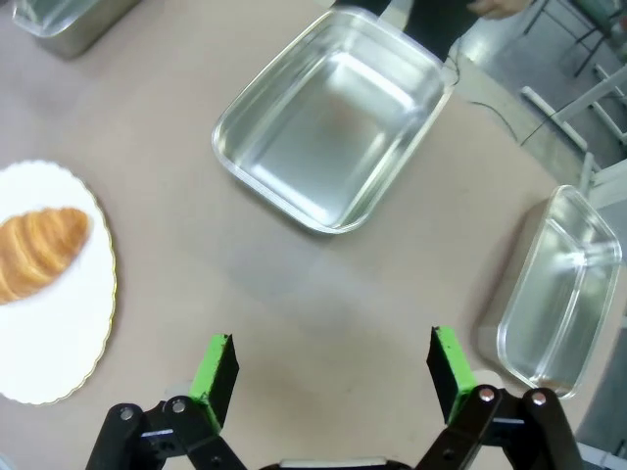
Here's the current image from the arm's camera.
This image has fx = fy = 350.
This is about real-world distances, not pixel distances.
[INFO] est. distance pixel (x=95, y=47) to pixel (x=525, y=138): 170.0 centimeters
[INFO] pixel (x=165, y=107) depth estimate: 28.9 centimeters
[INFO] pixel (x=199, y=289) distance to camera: 27.0 centimeters
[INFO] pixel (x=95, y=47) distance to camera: 28.9 centimeters
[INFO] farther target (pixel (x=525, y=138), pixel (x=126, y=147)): Pixel (x=525, y=138)
